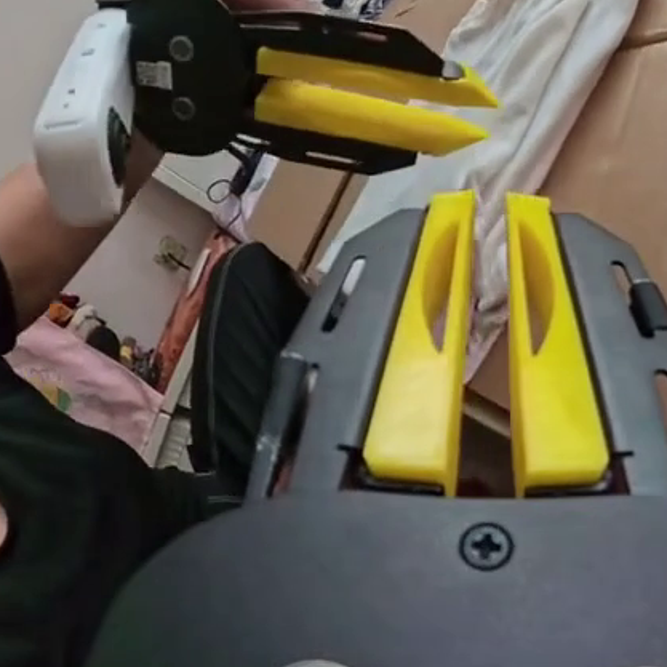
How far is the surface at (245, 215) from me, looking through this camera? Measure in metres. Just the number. 2.21
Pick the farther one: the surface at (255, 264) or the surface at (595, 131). surface at (255, 264)
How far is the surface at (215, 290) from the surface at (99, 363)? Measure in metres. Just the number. 1.56
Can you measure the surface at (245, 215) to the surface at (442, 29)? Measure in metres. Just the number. 1.40
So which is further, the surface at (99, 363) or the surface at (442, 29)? surface at (99, 363)
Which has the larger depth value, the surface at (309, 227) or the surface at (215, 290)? surface at (215, 290)
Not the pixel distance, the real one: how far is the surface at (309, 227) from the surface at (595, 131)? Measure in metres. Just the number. 0.89
